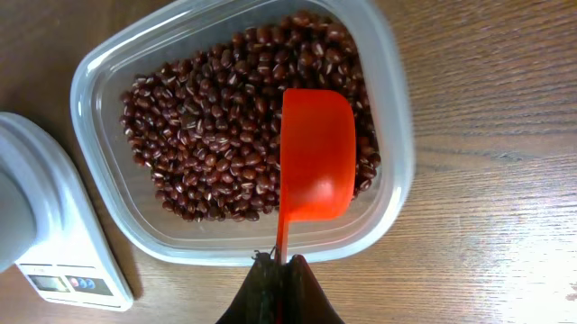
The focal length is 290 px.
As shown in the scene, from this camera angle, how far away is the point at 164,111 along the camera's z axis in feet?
0.55

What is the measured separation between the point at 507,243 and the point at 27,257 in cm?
45.2

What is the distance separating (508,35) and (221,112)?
0.466 feet

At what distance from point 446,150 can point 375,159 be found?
56 mm

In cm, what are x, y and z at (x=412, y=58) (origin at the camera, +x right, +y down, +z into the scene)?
(6.7, -5.5, 15.5)

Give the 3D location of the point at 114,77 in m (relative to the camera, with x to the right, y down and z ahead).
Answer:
(-0.088, -0.043, 0.150)

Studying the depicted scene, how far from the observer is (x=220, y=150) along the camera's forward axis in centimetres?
15.3

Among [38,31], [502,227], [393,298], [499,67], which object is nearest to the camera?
[499,67]

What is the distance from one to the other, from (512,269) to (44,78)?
39.0cm

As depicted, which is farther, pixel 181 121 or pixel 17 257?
pixel 17 257

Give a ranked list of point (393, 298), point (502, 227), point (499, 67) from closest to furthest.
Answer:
point (499, 67)
point (502, 227)
point (393, 298)

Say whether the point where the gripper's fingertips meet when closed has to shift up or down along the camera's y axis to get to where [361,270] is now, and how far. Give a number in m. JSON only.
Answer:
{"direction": "down", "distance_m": 0.041}

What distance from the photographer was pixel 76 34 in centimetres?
23.5

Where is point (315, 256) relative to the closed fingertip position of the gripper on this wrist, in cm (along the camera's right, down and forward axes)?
(1.3, 0.5, 2.9)

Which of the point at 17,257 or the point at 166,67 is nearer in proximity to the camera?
the point at 166,67

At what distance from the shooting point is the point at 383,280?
200 mm

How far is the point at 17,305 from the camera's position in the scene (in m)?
0.43

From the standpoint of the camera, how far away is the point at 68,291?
0.33m

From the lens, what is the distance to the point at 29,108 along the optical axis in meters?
0.28

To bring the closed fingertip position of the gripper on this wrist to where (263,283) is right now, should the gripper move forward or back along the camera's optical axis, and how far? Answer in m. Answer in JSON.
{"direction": "back", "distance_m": 0.024}

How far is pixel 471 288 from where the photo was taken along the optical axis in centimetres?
18.0

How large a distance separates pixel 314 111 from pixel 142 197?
0.12 metres

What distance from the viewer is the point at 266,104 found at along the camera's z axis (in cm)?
13.8

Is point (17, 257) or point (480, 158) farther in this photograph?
point (17, 257)

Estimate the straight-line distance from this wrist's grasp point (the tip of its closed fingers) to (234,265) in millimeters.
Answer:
54

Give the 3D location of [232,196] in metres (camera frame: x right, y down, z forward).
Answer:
(-0.030, 0.019, 0.162)

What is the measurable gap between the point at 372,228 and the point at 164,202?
0.13m
